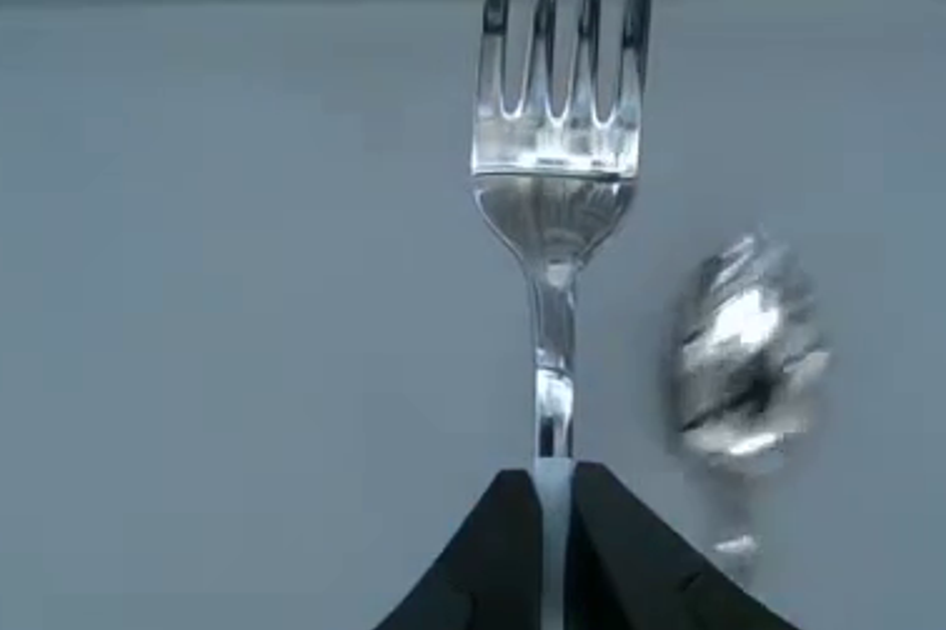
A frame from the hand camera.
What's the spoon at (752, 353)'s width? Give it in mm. About 34 mm across.
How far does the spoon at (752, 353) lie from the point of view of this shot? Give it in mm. Approximately 189 mm.
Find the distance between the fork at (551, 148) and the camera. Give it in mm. It's roughly 112 mm from the lens.
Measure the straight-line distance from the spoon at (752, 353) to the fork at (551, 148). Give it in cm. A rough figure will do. About 10 cm, straight-line.
